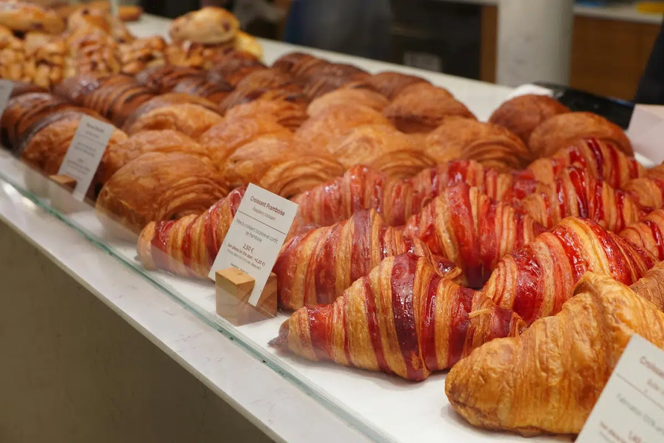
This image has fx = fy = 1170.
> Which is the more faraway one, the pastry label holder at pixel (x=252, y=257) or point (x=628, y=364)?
the pastry label holder at pixel (x=252, y=257)
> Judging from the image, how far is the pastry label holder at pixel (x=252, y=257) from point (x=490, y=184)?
224 millimetres
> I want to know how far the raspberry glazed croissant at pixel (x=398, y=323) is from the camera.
701 millimetres
